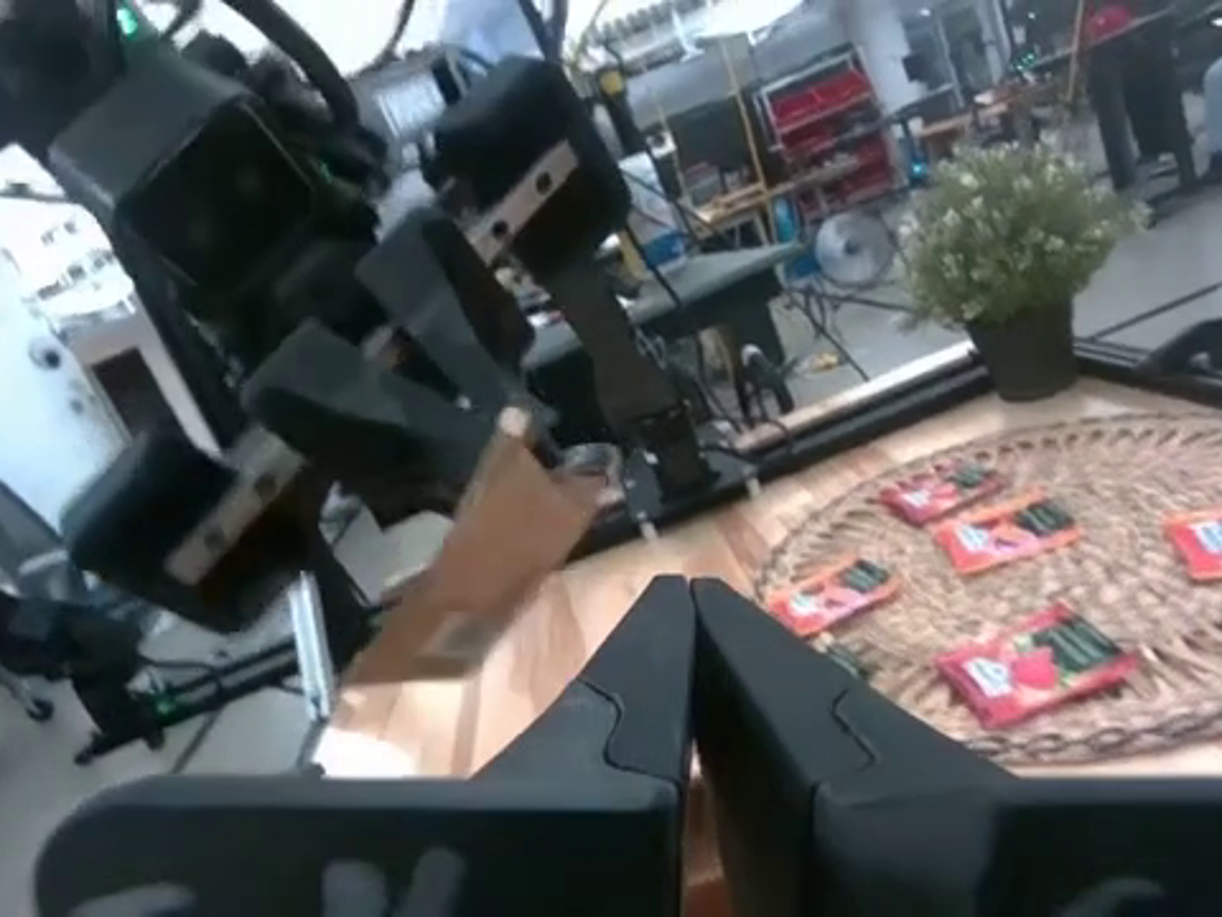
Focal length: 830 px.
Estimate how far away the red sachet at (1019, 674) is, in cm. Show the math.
Actual size ≈ 7.4 cm
Endpoints: (964, 699), (1103, 636)
Apparent size = √((1103 − 964)² + (699 − 636)²) = 153 px
Depth = focal length × actual size / apparent size = 830 × 7.4 / 153 = 40.1 cm
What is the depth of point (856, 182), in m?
4.468
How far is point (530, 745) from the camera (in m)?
0.064
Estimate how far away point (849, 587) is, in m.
0.543
